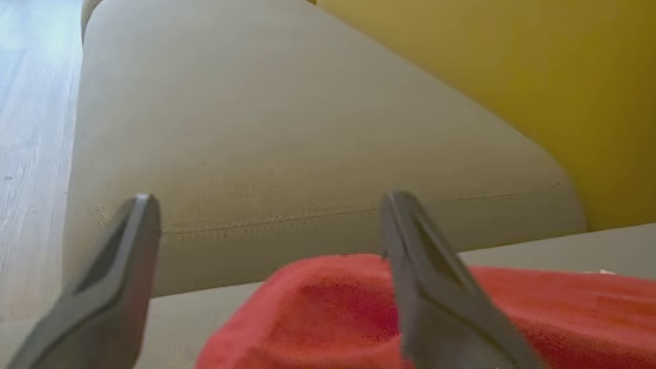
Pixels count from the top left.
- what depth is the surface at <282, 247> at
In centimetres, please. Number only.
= 59.0
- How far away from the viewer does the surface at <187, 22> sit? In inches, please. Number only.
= 41.9
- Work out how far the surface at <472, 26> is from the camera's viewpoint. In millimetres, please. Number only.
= 863
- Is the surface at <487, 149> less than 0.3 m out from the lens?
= no
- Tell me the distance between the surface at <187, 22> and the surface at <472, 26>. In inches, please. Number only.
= 20.8
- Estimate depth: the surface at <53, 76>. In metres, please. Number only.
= 1.739
